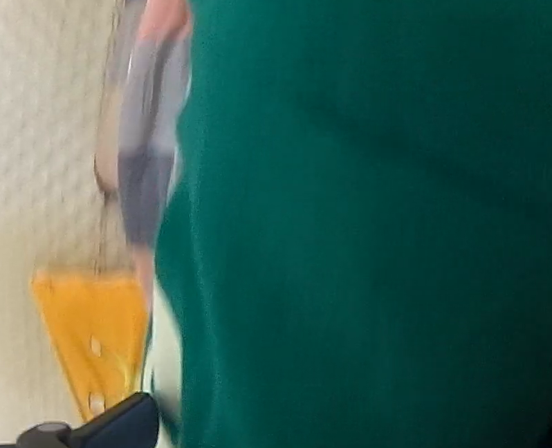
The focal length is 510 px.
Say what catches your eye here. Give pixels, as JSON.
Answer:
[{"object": "garment", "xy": [404, 180]}]

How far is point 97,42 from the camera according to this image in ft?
3.454

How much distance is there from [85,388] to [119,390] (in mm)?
128

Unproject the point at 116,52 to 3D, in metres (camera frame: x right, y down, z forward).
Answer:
(-0.336, -0.361, 0.989)

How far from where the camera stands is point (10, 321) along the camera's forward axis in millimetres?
1189

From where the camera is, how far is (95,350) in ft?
3.538

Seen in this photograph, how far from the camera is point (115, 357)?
1.051 metres

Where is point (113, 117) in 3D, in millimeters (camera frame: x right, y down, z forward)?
(-327, -216, 971)

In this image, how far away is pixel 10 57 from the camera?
102.4cm

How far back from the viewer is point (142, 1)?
0.867m

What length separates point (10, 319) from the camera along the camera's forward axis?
46.77 inches

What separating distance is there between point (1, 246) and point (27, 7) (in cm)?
57.6

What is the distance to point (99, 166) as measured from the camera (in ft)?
3.530
